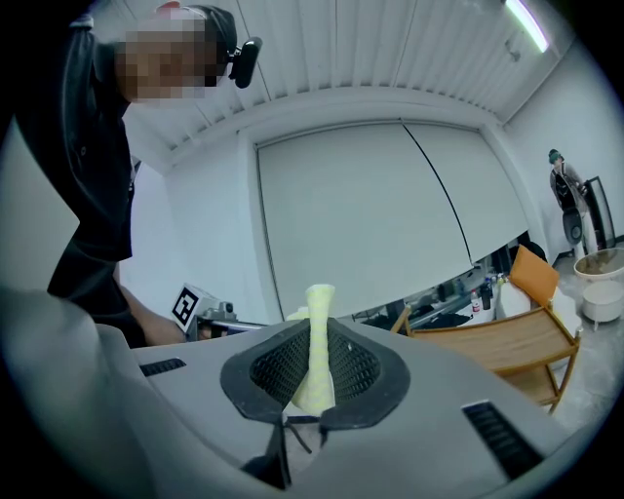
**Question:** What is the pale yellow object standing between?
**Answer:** Two black mesh-like pieces

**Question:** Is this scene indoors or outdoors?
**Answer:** Indoors

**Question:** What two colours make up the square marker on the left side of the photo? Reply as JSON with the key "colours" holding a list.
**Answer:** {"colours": ["black", "white"]}

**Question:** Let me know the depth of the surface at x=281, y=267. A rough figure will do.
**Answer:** about 1109 millimetres

